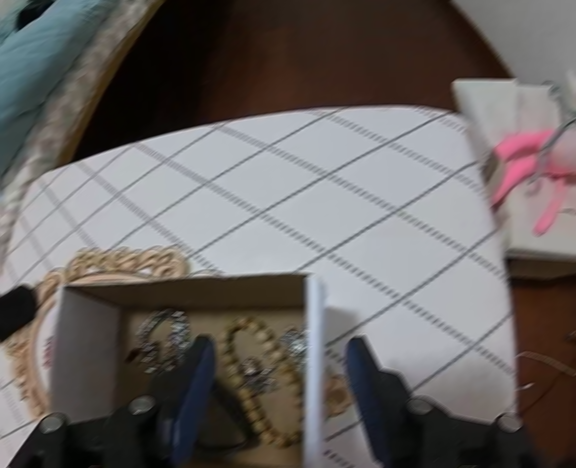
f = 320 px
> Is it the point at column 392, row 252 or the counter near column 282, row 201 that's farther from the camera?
The counter near column 282, row 201.
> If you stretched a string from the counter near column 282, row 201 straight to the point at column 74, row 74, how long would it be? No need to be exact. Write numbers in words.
Fifty-seven centimetres.
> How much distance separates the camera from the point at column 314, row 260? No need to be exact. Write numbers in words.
Twenty-three centimetres.
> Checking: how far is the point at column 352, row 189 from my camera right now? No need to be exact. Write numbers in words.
Twenty-four centimetres.
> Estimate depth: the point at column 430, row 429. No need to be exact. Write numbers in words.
Six centimetres.
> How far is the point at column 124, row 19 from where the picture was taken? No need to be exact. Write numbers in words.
Sixty centimetres.
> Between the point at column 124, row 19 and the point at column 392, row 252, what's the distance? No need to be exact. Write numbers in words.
Eighty-five centimetres.
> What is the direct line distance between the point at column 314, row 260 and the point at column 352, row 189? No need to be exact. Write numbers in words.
Seven centimetres.
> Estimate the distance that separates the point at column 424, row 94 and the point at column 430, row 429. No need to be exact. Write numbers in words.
One hundred centimetres.
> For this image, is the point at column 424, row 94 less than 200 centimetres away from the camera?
Yes.
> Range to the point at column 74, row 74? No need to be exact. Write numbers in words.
Forty-eight centimetres.
